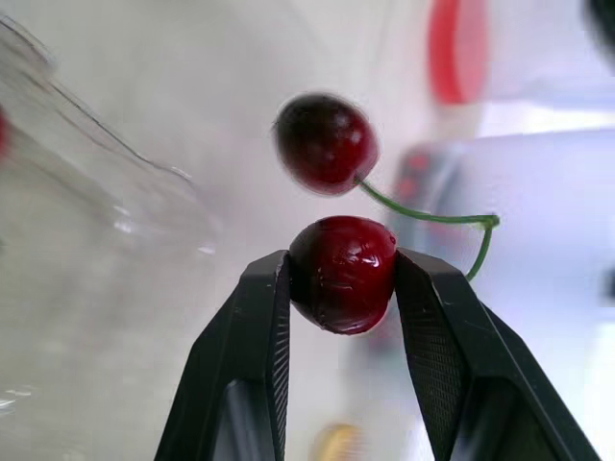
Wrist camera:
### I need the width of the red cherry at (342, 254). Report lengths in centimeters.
approx. 2.6 cm

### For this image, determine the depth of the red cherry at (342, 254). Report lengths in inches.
approx. 3.6 in

